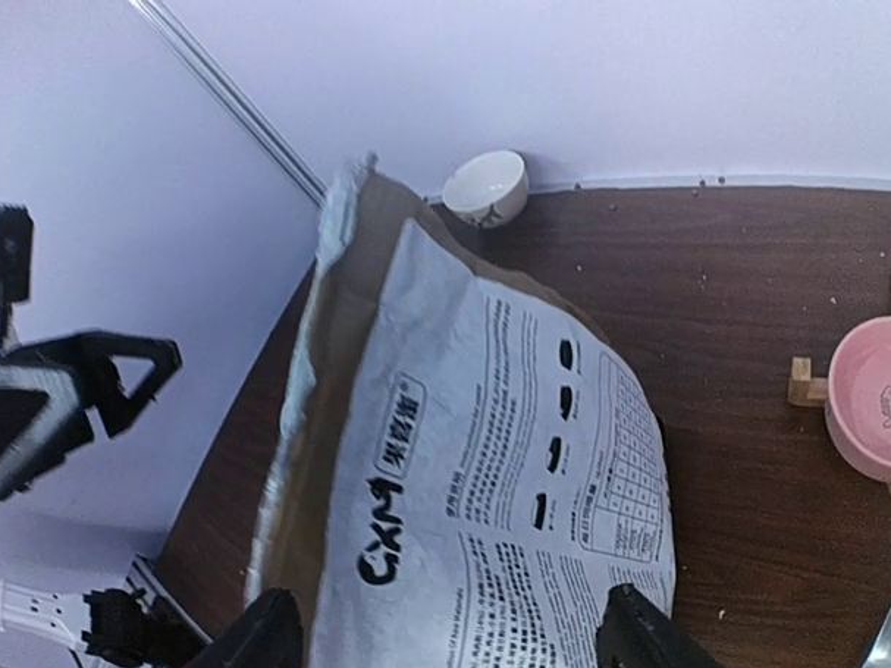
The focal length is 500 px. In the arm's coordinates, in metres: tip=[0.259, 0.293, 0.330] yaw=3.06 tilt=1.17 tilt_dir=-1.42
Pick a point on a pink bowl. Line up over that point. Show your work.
Pink bowl: at (865, 378)
Where the gripper would land: (650, 656)
Error right in the image ≈ 0.226 m
Error up in the image ≈ 0.153 m
Image right, in the arm's axes = (cos(yaw), sin(yaw)) = (cos(3.06), sin(3.06)) = (-0.997, 0.082)
Image up, in the arm's axes = (-sin(yaw), cos(yaw)) = (-0.082, -0.997)
Move = error right · image right + error up · image up = 0.226 · (-0.997, 0.082) + 0.153 · (-0.082, -0.997) = (-0.238, -0.134) m
New position = tip + move = (0.259, 0.293) + (-0.238, -0.134) = (0.021, 0.159) m
Distance to move = √((-0.238)² + (-0.134)²) = 0.273 m
Lined up before the move (within 0.02 m)? 0.273 ≥ 0.02, so no
